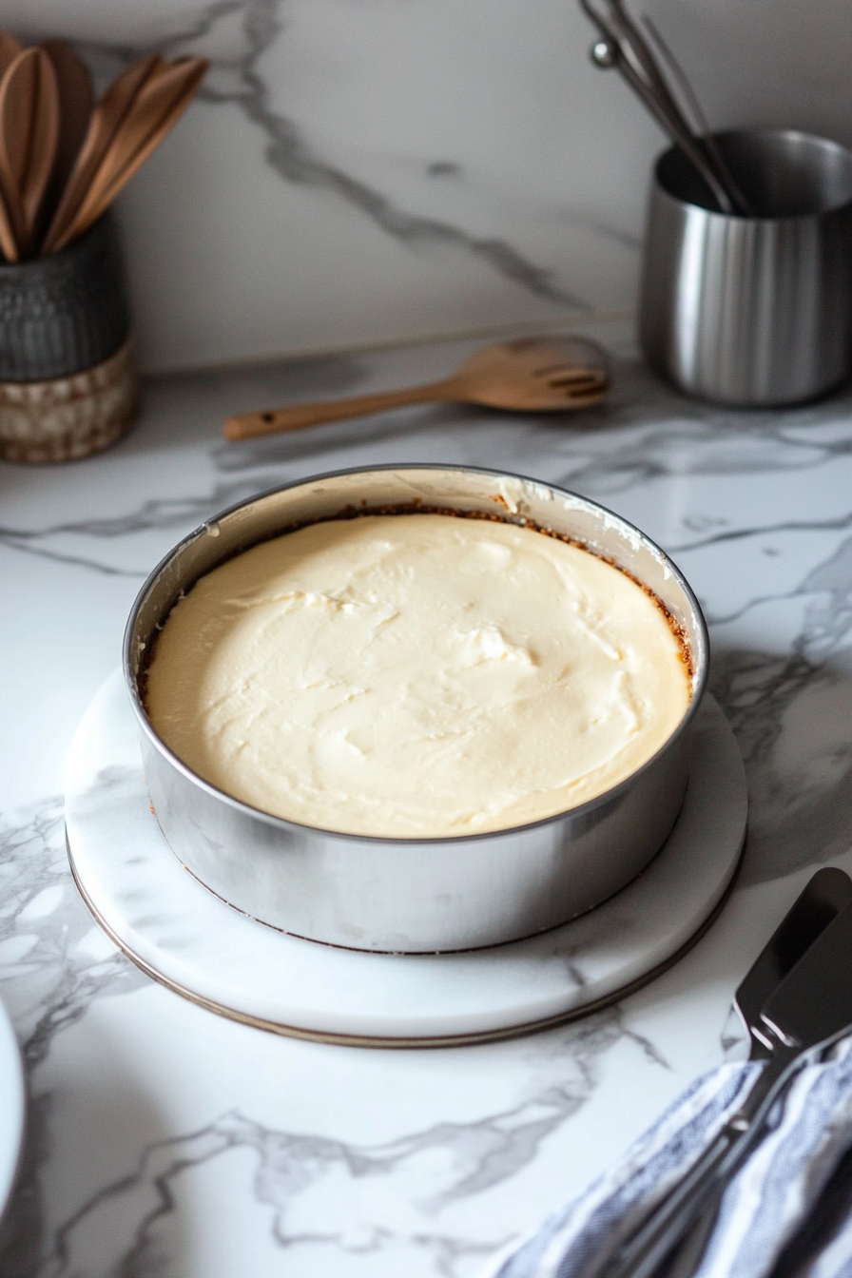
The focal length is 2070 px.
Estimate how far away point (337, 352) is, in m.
1.286
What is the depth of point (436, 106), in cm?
119.5
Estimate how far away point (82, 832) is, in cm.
93.5
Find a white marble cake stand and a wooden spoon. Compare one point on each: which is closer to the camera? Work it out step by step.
White marble cake stand: pixel (367, 979), depth ≈ 87.2 cm
Wooden spoon: pixel (469, 383), depth ≈ 120.8 cm
Compare the depths: 87.2 < 120.8
Closer to the camera: white marble cake stand
